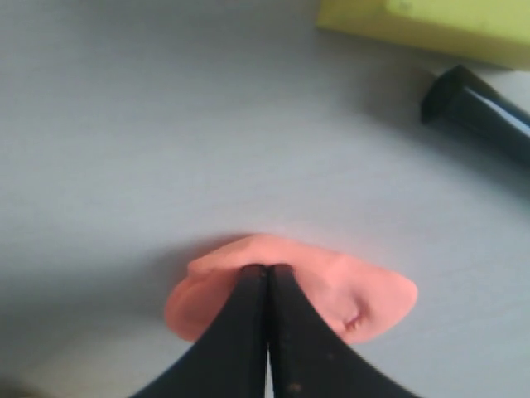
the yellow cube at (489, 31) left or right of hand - Right.
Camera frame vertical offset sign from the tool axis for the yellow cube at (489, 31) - Up.
